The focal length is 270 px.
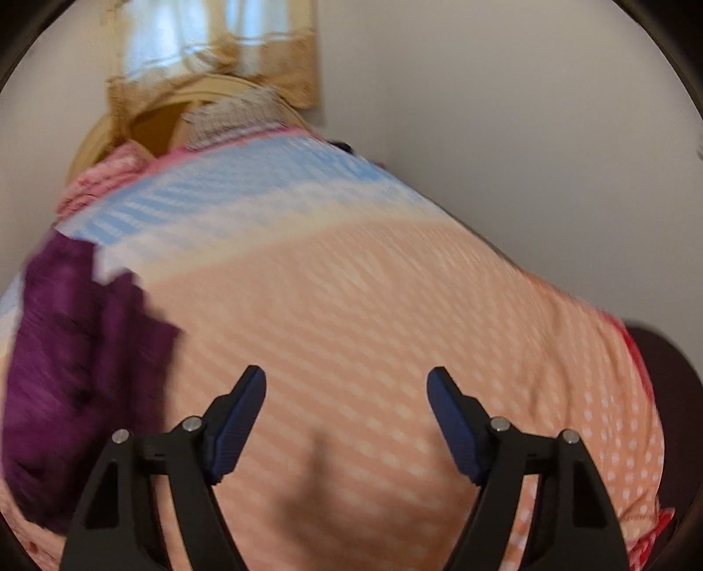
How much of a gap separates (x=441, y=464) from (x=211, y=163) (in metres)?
1.089

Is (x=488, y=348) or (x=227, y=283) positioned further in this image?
(x=227, y=283)

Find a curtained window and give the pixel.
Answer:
(211, 34)

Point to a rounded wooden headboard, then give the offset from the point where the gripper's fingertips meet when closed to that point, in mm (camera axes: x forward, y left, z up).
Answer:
(145, 114), offset (913, 1243, 1199)

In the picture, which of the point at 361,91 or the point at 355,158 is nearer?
the point at 355,158

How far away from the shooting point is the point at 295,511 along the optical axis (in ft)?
0.470

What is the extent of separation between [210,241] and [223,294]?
15.9cm

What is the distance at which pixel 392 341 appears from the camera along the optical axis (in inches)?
9.86

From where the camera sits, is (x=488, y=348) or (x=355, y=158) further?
(x=355, y=158)

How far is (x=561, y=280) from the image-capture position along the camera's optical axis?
0.865 m

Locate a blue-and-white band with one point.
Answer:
[246, 193]

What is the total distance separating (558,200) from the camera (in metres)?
0.750

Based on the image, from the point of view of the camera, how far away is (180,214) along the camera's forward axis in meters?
0.520

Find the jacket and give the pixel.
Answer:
(74, 359)

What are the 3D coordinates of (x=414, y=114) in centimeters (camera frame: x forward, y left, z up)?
(132.5, -42.6, 112.4)

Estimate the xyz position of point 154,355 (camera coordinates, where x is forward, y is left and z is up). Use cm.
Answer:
(22.4, 19.4, -5.7)

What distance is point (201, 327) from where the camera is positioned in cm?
27.0

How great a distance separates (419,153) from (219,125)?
1.199 metres

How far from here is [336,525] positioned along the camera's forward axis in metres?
0.136

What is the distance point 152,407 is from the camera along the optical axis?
187 millimetres

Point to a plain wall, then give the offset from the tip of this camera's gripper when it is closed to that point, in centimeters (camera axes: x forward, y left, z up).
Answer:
(527, 131), offset (59.7, -72.1, 70.1)

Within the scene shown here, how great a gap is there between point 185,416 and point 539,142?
1246 millimetres
